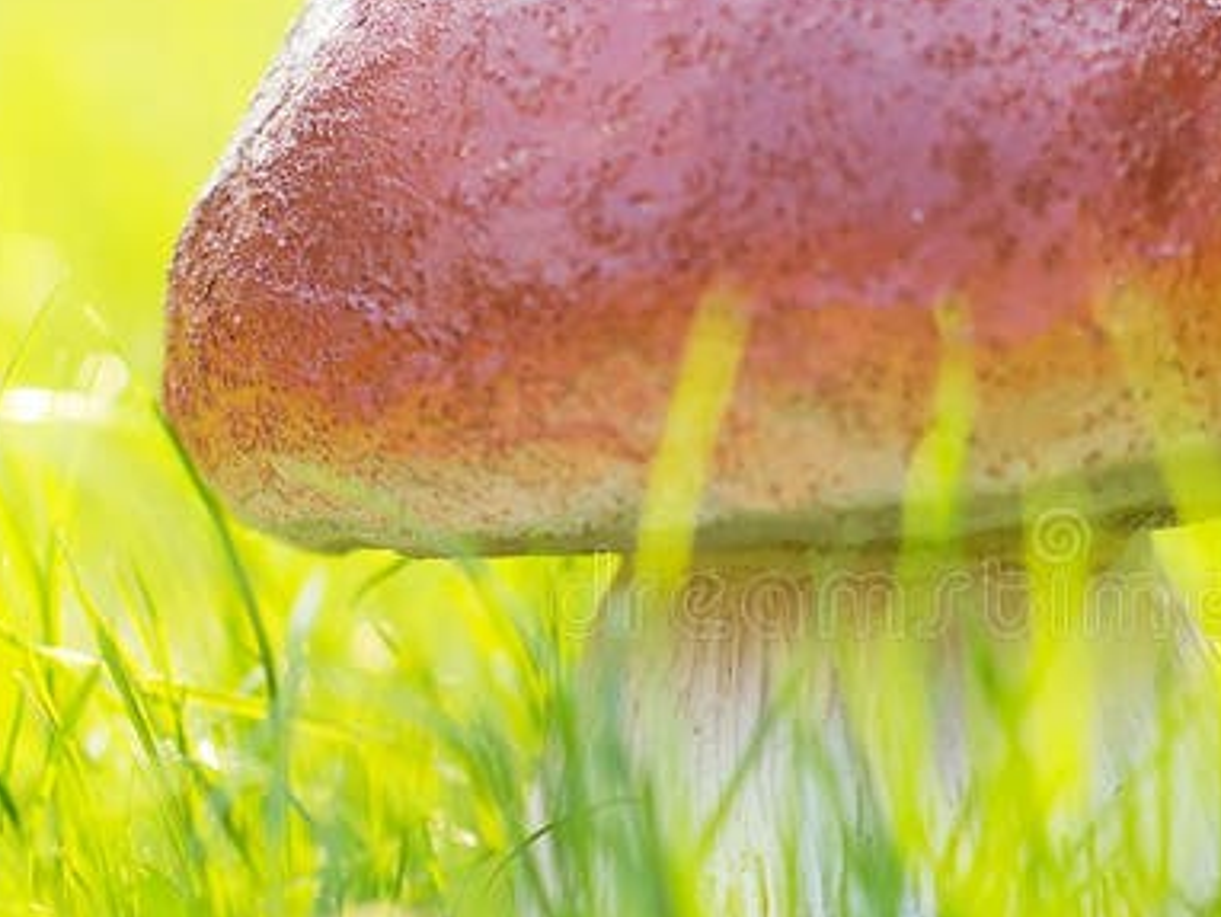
The camera sees the white mushroom stem at (890,704) at a depth of 42.8 cm.
Relative to the camera, the brown mushroom cap sits at a depth of 40.2 cm.
